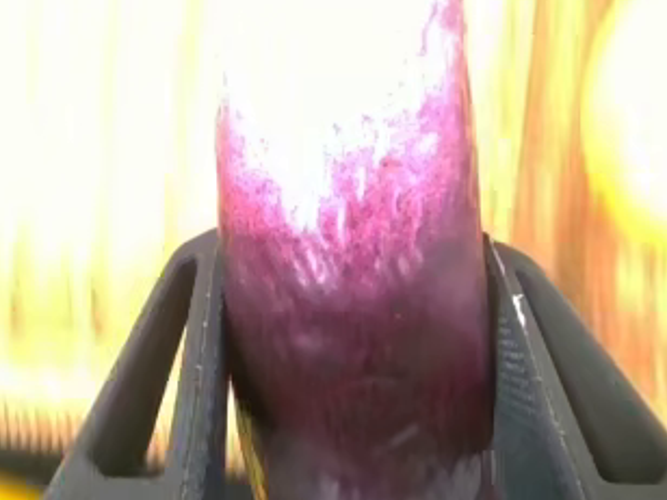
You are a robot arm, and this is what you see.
How far away does pixel 572,89 sit from the point where this was shot? In inches, please. Approx. 9.2 inches
How far away does pixel 505,185 sit from the point where this was shot? In inches, please. Approx. 9.2 inches
How far away does pixel 213,256 sit from the point where this was shot? In inches, please. Approx. 4.7 inches
How far away does pixel 278,401 sit from the point where this was shot? In inches, please. Approx. 4.2 inches
